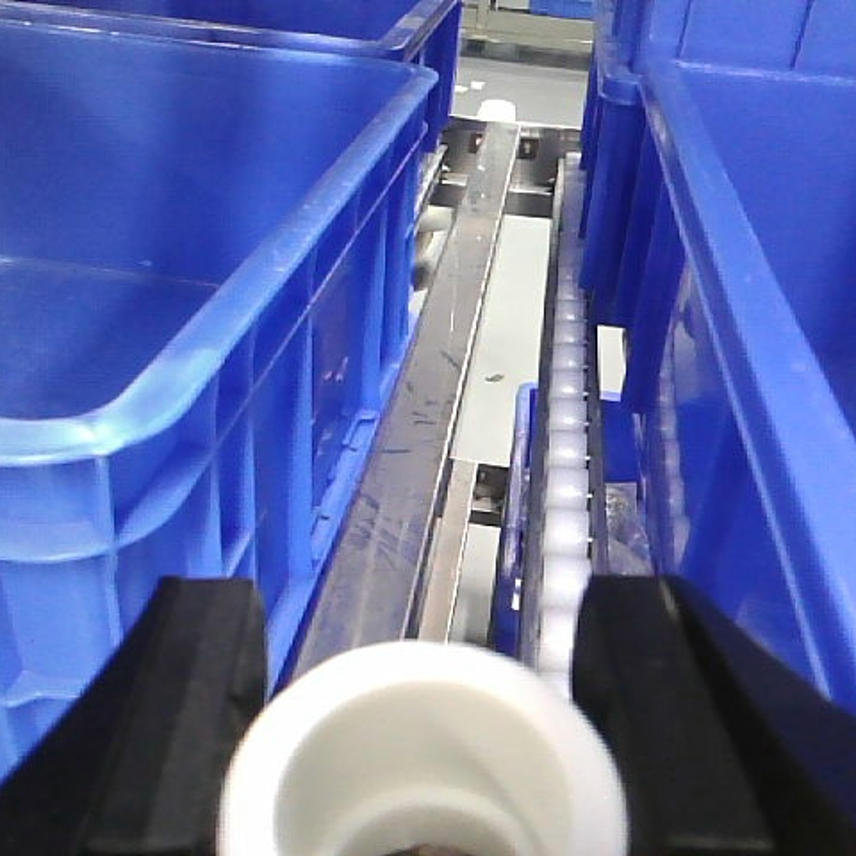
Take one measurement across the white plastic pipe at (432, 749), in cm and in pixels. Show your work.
True span ≈ 3.5 cm
Edges: (239, 749), (605, 749)
Apparent span = 605 − 239 = 366 px
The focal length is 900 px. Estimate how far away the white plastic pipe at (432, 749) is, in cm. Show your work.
Distance from the camera = focal length × true span / apparent span = 900 × 3.5 / 366 = 8.6 cm
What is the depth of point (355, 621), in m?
0.353
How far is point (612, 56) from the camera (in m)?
0.599
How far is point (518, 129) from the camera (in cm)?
94.6
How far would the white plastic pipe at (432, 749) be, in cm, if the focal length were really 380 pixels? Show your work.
Distance from the camera = focal length × true span / apparent span = 380 × 3.5 / 366 = 3.6 cm
